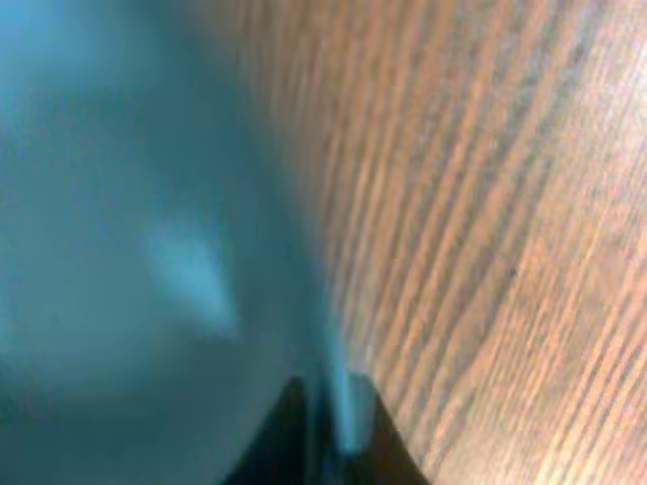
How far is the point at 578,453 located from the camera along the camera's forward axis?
11.0 cm

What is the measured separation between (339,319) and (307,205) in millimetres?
31

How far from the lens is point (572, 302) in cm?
10.0

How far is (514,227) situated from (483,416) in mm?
51

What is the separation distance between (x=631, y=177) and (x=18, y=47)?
146mm

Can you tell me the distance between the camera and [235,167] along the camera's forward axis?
0.108m

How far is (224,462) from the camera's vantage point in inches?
5.30

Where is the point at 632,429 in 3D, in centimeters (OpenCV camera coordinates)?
(7.4, 4.5, 10.4)

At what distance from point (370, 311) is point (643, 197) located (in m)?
0.064

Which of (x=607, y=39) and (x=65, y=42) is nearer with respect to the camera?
(x=607, y=39)

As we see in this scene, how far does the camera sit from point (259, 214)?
110mm

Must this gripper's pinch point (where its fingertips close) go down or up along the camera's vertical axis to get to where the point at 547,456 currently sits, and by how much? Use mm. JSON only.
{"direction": "down", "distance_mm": 20}

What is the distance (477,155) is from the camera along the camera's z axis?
3.76 inches

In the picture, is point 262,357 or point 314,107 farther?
point 262,357

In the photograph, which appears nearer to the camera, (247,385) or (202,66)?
(202,66)

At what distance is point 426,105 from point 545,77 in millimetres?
24

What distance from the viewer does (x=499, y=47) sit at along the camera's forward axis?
0.291 feet

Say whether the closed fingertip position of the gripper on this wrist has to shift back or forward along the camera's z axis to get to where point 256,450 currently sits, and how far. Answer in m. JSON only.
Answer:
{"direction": "back", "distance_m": 0.031}

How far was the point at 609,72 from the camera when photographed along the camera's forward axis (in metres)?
0.086

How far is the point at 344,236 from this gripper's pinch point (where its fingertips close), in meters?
0.039

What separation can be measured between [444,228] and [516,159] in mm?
21

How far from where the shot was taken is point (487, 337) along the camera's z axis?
107 mm

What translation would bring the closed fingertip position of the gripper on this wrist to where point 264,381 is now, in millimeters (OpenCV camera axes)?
(-15, 5, 28)

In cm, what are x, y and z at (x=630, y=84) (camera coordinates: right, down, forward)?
(6.0, -3.1, 8.5)

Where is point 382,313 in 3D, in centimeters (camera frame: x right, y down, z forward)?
(1.5, 1.8, 11.1)
